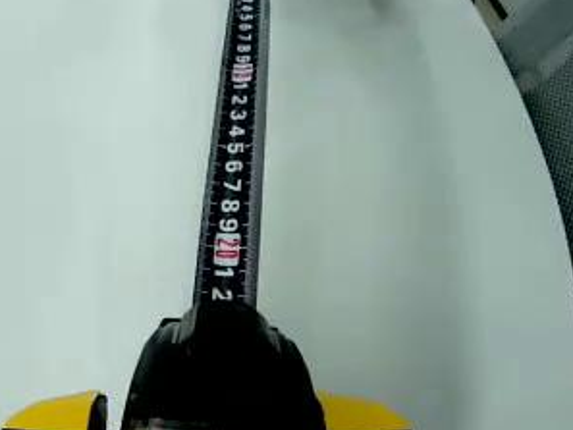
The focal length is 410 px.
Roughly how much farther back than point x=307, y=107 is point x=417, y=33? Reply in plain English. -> The depth of point x=417, y=33 minus the depth of point x=307, y=107 comes out to 5.7 centimetres.
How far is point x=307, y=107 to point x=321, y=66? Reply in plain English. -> The distance of point x=307, y=107 from point x=321, y=66 is about 3.7 centimetres.
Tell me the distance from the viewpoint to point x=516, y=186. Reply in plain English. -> The depth of point x=516, y=186 is 22.1 centimetres.
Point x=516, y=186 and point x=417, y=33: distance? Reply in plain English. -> Point x=417, y=33 lies at a distance from point x=516, y=186 of about 13.3 centimetres.
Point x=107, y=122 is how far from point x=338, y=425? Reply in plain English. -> distance from point x=338, y=425 to point x=107, y=122 is roughly 17.3 centimetres
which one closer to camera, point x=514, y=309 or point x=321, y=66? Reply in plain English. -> Of point x=321, y=66 and point x=514, y=309, the one nearer the lens is point x=514, y=309.
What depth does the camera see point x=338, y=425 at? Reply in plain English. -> Looking through the camera, point x=338, y=425 is about 9.0 centimetres away.
